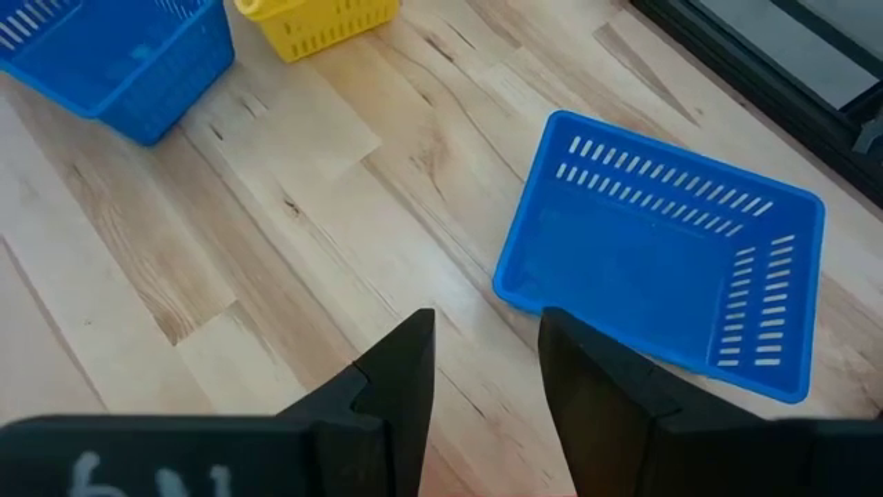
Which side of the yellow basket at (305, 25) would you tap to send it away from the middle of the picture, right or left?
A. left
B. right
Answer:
B
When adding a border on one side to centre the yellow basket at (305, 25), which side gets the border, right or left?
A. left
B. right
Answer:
A
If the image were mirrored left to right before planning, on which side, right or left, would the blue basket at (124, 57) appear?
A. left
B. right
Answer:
B
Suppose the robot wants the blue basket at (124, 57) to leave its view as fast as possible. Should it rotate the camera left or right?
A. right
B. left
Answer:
A
